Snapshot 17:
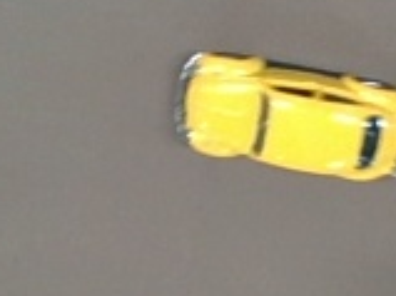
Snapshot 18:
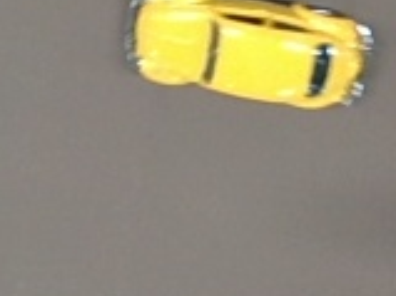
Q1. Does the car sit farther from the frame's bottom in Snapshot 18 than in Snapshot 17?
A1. yes

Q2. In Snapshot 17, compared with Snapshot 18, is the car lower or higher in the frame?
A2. lower

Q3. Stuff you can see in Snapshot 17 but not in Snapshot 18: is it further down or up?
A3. up

